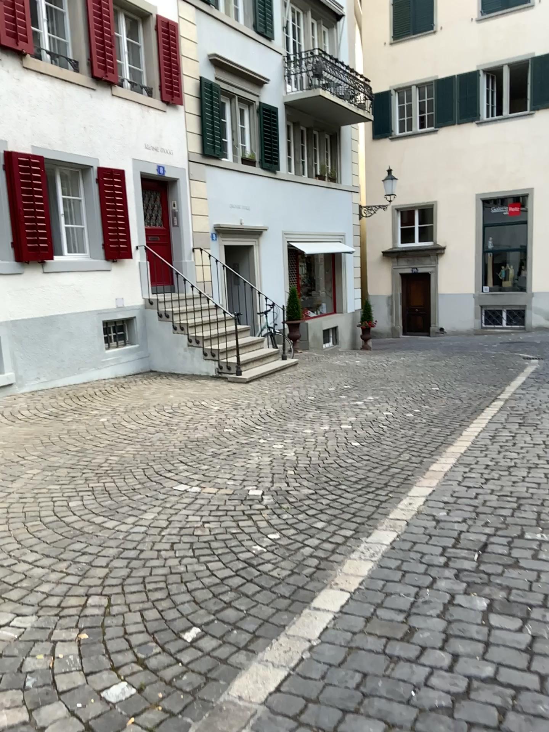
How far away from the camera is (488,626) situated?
2422mm

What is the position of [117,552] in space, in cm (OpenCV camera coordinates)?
(-84, 100, 322)

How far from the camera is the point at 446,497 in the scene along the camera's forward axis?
395cm

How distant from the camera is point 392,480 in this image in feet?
14.3

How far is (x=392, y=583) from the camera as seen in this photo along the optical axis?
2822 millimetres

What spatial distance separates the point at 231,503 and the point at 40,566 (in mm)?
1294

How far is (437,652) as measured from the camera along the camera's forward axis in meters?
2.26

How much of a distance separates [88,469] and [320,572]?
2.35 m

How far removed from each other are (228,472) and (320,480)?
0.72 m

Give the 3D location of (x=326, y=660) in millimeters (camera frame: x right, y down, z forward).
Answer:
(185, 1092, 2238)

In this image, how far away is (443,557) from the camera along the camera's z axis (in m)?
3.07

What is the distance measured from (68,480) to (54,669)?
7.54 feet

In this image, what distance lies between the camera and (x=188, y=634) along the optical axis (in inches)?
95.7

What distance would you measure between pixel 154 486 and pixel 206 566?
52.5 inches

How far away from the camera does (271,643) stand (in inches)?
93.3

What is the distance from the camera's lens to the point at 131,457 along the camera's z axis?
496 centimetres

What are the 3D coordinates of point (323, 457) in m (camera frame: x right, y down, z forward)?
(0.39, 0.76, 4.96)
